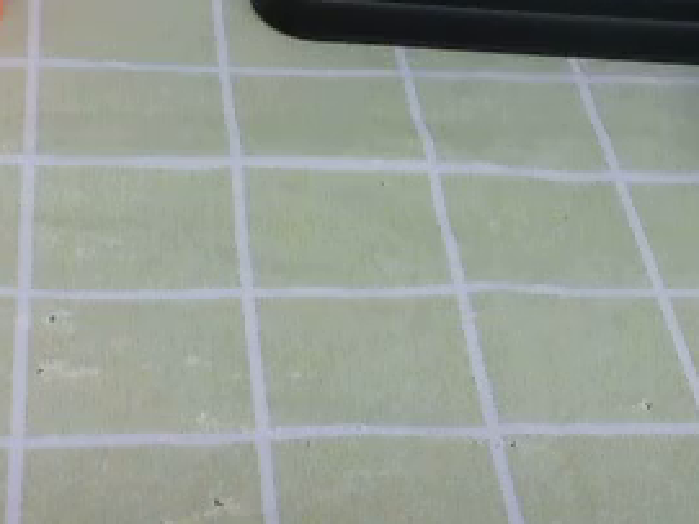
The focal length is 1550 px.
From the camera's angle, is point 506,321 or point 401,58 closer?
point 506,321

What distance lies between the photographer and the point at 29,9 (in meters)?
0.43

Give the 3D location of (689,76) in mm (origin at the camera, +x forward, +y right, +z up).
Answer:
(445, 98, 54)

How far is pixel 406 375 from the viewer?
346 millimetres

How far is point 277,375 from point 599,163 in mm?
118

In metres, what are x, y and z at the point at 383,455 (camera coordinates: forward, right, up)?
(0.329, 0.007, -0.041)

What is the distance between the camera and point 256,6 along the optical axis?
44.1cm

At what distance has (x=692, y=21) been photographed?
44.3 cm

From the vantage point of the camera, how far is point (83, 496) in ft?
1.03

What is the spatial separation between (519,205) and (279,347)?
0.08 meters

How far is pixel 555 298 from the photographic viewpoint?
14.59 inches

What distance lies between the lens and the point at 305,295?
0.36 metres

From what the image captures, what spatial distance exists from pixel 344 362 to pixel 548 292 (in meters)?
0.06

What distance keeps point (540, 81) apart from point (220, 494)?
172mm

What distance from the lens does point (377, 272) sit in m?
0.37

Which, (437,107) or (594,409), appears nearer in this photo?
(594,409)

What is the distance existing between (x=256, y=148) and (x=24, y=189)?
0.196 ft

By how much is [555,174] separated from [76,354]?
0.14 meters

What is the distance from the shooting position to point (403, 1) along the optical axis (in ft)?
1.41

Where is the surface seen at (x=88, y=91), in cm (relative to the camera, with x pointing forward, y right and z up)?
(40.7, -6.8, 4.5)
